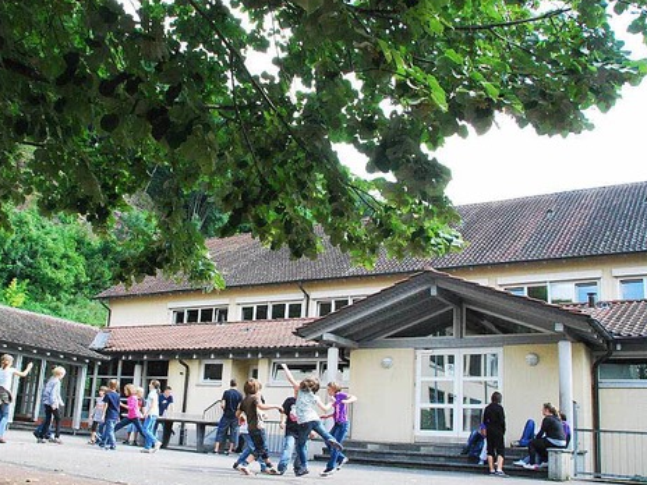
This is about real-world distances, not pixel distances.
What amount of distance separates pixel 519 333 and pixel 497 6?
12472 mm

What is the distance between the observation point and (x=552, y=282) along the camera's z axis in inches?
947

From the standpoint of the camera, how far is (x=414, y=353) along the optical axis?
19134mm

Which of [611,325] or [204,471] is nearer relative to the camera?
[204,471]

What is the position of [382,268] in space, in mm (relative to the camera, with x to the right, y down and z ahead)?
(2167, 953, 27255)

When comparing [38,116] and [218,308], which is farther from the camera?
[218,308]

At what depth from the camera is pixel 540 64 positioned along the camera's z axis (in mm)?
5661

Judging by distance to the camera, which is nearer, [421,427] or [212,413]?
[421,427]

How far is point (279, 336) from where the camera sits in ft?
83.2

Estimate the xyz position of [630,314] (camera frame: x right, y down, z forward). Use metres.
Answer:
(8.00, 1.88, 19.69)

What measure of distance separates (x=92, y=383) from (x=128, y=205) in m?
23.6

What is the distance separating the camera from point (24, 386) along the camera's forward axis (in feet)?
101

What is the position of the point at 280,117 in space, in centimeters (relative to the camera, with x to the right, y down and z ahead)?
(-35, -103, 610)

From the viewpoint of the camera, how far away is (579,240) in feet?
80.4

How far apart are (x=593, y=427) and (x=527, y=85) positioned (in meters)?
15.0

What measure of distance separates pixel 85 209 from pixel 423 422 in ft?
43.1

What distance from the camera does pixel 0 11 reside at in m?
5.57

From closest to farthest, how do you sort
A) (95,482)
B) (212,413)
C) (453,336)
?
1. (95,482)
2. (453,336)
3. (212,413)

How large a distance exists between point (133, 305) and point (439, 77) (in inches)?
1199

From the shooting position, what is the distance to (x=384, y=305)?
18.4 meters

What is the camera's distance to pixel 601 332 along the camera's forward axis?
55.6 ft

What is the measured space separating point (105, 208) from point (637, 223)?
2078 cm

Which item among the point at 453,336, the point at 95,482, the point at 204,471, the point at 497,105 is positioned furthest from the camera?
the point at 453,336
